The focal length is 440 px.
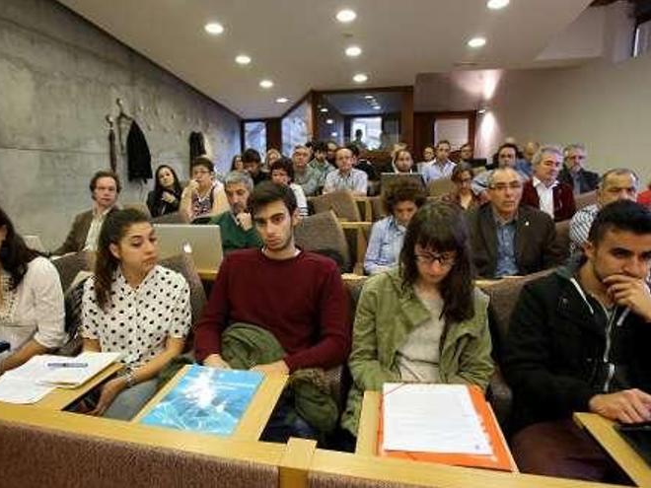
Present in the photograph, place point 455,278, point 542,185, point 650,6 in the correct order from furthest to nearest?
point 650,6, point 542,185, point 455,278

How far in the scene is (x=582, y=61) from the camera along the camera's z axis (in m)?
7.01

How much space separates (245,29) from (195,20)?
0.56m

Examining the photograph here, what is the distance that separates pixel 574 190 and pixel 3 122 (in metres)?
5.55

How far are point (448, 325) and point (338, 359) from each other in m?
0.41

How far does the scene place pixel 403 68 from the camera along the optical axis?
273 inches

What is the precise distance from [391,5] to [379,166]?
4.32m

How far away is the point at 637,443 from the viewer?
88cm

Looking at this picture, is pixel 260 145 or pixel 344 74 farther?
pixel 260 145

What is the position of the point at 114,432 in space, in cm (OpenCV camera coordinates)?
(-36, 32, 73)

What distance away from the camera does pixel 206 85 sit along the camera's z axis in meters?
7.84

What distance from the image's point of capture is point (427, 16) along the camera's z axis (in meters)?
4.79

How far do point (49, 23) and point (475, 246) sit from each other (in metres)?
4.87

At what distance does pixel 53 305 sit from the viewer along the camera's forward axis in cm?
164

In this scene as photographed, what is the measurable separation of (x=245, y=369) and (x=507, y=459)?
37.8 inches

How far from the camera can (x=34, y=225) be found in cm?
434

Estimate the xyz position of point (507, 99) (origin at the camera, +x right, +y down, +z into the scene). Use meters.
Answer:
(3.66, -2.94, 9.14)

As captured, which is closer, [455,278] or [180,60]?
[455,278]

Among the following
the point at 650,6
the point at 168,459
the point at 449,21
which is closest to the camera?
the point at 168,459

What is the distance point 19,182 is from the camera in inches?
162

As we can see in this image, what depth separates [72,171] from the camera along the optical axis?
488 cm

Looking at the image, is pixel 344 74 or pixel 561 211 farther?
pixel 344 74

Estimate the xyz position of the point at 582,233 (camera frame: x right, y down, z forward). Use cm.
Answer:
(139, -6, 249)
